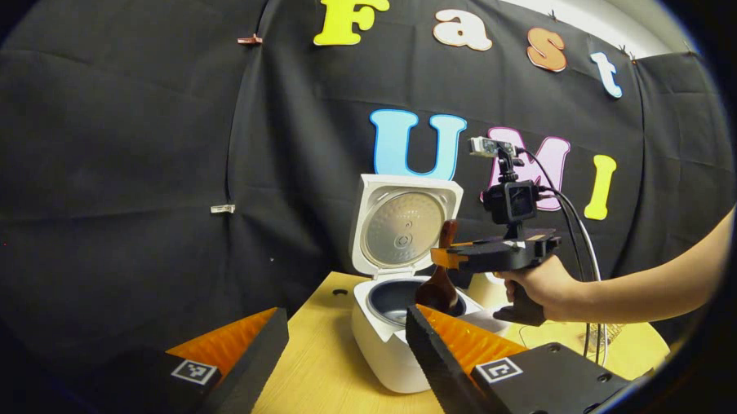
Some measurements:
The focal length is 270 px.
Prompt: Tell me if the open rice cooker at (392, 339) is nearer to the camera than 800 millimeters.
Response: yes

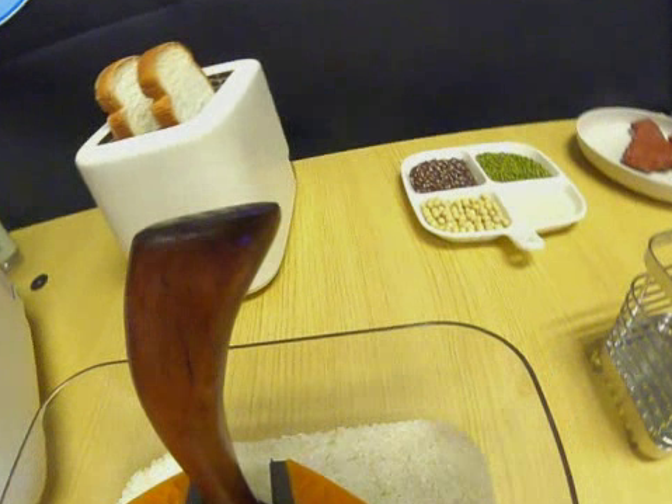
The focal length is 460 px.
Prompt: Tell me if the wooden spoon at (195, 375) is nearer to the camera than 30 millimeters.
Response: no

